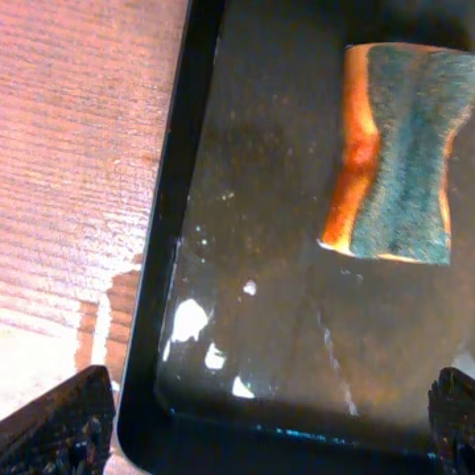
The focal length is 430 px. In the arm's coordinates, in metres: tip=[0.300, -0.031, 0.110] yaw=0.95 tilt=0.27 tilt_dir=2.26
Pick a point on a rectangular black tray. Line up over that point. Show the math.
Rectangular black tray: at (173, 443)
Where the gripper would land: (253, 262)
Offset right in the image ~ -0.039 m
Offset up in the image ~ -0.085 m
Image right, in the arm's axes = (cos(yaw), sin(yaw)) = (cos(0.95), sin(0.95)) = (0.582, 0.813)
Image up, in the arm's axes = (-sin(yaw), cos(yaw)) = (-0.813, 0.582)
Move = offset right * image right + offset up * image up = -0.039 * (0.582, 0.813) + (-0.085) * (-0.813, 0.582) = (0.046, -0.081) m
New position = tip + move = (0.300, -0.031) + (0.046, -0.081) = (0.346, -0.112) m
Length of the move = sqrt(0.046**2 + (-0.081)**2) = 0.093 m
Lined up already (within 0.02 m)? 0.093 >= 0.02, so no
